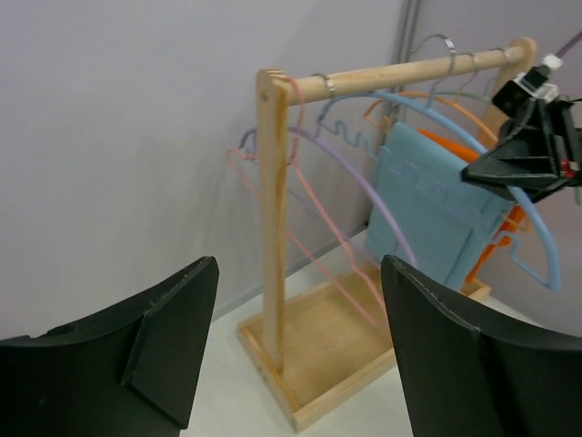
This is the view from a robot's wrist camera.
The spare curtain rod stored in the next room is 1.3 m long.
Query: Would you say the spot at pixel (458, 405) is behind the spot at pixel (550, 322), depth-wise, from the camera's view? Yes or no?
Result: no
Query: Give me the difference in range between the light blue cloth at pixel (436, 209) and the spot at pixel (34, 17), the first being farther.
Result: 26.7 cm
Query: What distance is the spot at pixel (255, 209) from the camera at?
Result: 79.8 cm
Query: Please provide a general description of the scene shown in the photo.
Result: A small wooden rack holds several colourful hangers, with a light blue cloth and something orange towards its far end. A black gripper at the right is positioned at a blue hanger. The surroundings are plain and pale, and two dark gripper fingers appear at the bottom of the view.
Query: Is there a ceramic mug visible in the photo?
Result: No, there is no ceramic mug visible in the photo.
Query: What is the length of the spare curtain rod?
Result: The spare curtain rod is 1.3 m long.
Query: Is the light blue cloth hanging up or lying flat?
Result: Hanging up.
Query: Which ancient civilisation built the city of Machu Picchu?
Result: The Inca civilisation.
